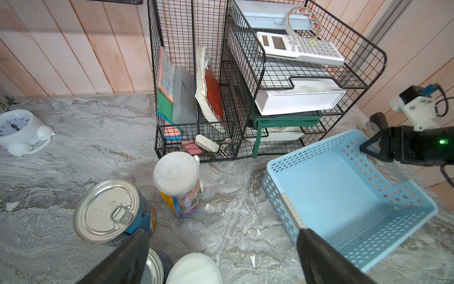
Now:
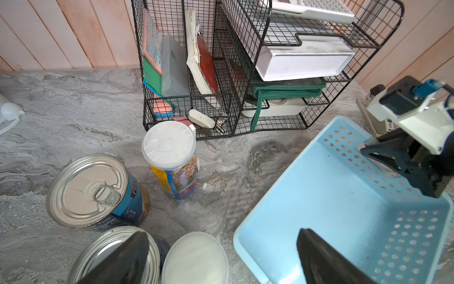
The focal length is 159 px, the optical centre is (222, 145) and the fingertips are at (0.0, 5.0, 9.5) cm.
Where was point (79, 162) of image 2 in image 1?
[101, 185]
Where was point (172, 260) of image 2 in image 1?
[174, 278]
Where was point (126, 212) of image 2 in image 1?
[137, 230]
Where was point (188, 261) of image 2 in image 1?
[187, 279]
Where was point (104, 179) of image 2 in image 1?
[120, 201]
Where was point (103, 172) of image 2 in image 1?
[120, 194]
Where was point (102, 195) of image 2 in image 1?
[118, 214]
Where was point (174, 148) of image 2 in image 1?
[181, 176]
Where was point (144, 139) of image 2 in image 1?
[156, 167]
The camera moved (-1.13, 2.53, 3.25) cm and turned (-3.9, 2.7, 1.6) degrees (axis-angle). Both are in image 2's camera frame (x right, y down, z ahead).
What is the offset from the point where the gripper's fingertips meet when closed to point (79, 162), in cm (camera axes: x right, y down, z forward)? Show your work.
In image 1: (101, 185)
Lens distortion: small, but non-square pixels can throw off triangulation
Depth by eye ≈ 20.7 cm
Right of the camera = (x − centre x) × depth ÷ focal length = (79 − 222) × 20.7 ÷ 159 = -18.6 cm
Down from the camera = (y − centre y) × depth ÷ focal length = (162 − 145) × 20.7 ÷ 159 = 2.2 cm
Offset = (right, down, depth) − fingertips = (-18.6, 2.2, 20.7) − (0.0, 5.0, 9.5) = (-18.6, -2.8, 11.2) cm
If I closed now, would that point be between the fingertips? no
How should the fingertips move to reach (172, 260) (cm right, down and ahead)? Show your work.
In image 1: (174, 278)
Lens distortion: small
Without the rotation = (174, 278) rotated by (3.9, -2.7, -1.6) degrees = (172, 264)
Parallax in y = 264 − 260 = 4 px, too small to triangulate
Depth by eye ≈ 15.8 cm
Right of the camera ≈ -5.0 cm
Down from the camera ≈ 10.8 cm
Offset = (right, down, depth) − fingertips = (-5.0, 10.8, 15.8) − (0.0, 5.0, 9.5) = (-5.0, 5.8, 6.3) cm
If I closed now, would that point be between the fingertips? no
